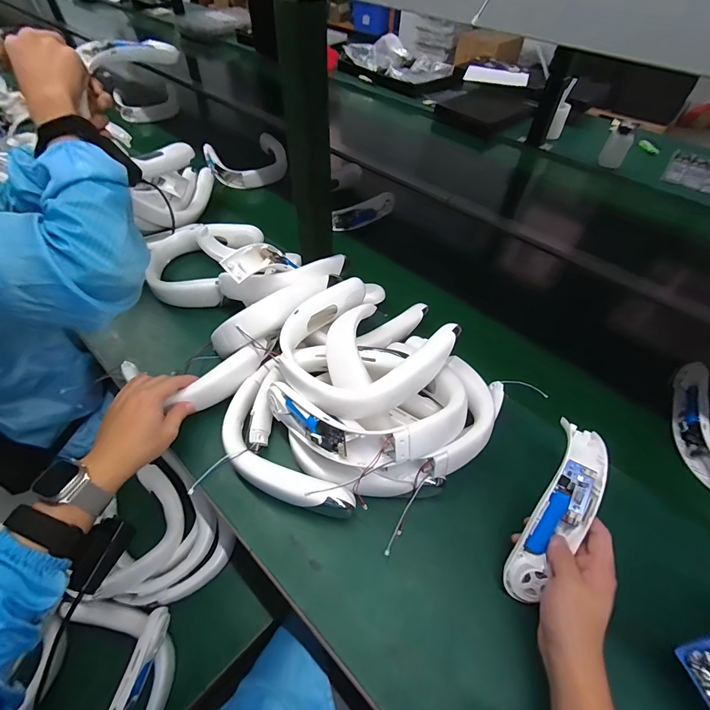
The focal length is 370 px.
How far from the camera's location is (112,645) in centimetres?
58.5

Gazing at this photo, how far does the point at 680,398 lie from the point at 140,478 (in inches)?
35.94

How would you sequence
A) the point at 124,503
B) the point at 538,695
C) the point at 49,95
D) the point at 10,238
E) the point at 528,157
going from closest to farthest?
the point at 538,695 < the point at 10,238 < the point at 49,95 < the point at 124,503 < the point at 528,157

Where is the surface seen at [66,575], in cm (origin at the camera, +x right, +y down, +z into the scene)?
(-27.1, 20.8, 34.9)

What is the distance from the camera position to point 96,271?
41.9 cm

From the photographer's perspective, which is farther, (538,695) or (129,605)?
(129,605)

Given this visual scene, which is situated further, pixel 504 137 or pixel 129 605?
pixel 504 137

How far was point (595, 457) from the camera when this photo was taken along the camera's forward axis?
412 mm

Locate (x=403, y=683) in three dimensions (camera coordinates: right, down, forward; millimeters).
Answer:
(47, 322, 363)

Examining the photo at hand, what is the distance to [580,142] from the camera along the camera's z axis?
1208 mm

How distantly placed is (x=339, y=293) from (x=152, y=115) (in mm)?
1130

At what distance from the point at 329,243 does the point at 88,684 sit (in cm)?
78.1

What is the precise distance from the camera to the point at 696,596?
404mm

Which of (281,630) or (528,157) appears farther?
(528,157)

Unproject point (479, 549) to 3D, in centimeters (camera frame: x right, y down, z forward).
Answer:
(14.0, 22.0, 41.9)

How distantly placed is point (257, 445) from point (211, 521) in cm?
23.7

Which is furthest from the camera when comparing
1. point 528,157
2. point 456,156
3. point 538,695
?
point 456,156

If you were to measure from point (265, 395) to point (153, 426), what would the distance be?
134 mm

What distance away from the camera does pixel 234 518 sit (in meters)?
0.440

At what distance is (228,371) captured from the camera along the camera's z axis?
51.5cm

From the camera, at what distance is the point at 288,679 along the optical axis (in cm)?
46.7

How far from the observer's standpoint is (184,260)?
29.17 inches

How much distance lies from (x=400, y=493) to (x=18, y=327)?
1.651 feet
